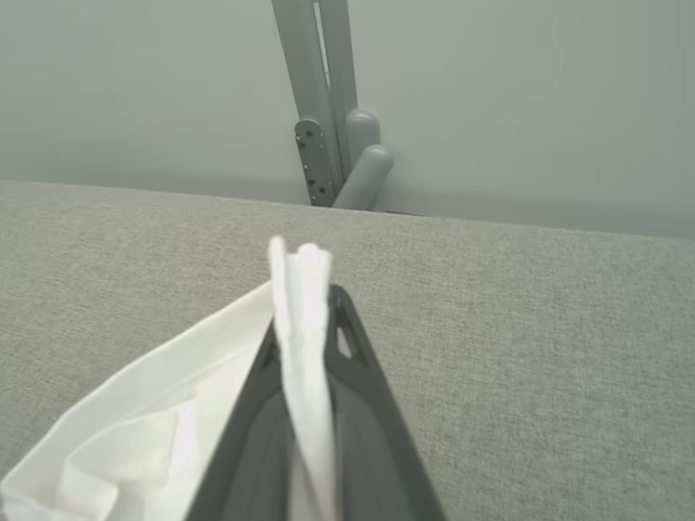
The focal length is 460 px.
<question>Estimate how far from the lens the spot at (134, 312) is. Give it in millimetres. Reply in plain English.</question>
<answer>Along the camera's viewing axis, the spot at (134, 312) is 233 millimetres out.</answer>
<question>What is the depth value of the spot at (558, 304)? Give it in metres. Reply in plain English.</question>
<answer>The spot at (558, 304) has a depth from the camera of 0.223 metres.</answer>
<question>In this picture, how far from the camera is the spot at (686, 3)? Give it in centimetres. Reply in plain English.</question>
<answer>From the viewpoint of this photo, the spot at (686, 3) is 38.0 centimetres away.</answer>
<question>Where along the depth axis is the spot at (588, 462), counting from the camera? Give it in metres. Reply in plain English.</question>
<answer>The camera is separated from the spot at (588, 462) by 0.176 metres.</answer>
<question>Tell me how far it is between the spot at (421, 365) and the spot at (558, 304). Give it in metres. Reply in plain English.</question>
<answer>A string stretched from the spot at (421, 365) to the spot at (558, 304) would measure 0.071 metres.</answer>
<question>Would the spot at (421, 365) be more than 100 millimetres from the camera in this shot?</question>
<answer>Yes</answer>
